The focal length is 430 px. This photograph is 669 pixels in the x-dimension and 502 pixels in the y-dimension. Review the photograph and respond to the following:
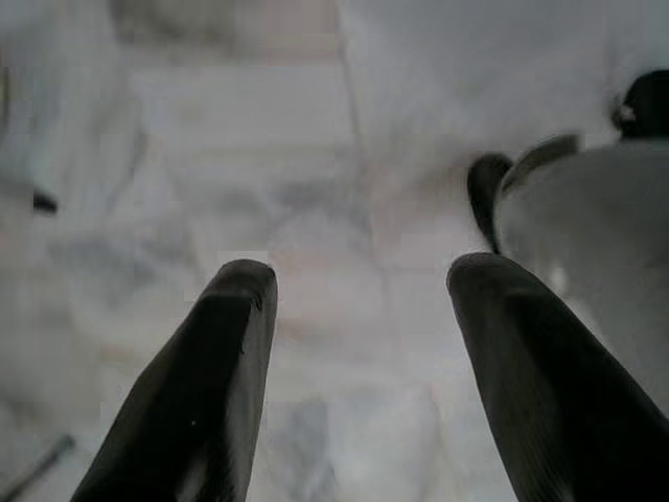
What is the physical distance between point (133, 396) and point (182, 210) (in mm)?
612

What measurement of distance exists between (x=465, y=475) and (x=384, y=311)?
1.067 ft

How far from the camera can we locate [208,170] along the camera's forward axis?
0.616 meters

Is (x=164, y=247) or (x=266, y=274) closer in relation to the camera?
(x=266, y=274)

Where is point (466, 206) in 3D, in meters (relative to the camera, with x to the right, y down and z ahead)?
(0.175, -0.060, 0.581)

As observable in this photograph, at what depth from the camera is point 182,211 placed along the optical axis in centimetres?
64.2

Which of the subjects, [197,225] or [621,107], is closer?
[621,107]

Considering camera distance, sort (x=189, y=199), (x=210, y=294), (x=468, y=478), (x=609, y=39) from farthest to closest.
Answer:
(x=468, y=478)
(x=189, y=199)
(x=609, y=39)
(x=210, y=294)

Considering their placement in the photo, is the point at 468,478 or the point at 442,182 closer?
the point at 442,182

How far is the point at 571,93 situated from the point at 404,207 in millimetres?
247

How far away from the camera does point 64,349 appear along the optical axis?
2.612ft

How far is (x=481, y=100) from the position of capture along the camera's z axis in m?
0.538

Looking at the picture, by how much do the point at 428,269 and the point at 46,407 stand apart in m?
0.786

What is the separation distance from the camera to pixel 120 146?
2.071 ft

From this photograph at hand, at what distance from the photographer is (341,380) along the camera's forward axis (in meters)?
0.683

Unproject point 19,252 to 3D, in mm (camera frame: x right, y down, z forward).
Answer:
(-565, 3, 751)

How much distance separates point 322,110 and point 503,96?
0.757 ft

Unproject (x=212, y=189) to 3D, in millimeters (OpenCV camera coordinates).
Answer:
(-184, -89, 623)

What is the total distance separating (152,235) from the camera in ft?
2.181

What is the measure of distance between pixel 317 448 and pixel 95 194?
55.3cm

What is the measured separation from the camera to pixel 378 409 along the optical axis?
690 millimetres

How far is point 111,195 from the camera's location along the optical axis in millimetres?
658

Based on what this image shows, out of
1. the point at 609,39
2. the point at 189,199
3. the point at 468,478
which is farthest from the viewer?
the point at 468,478
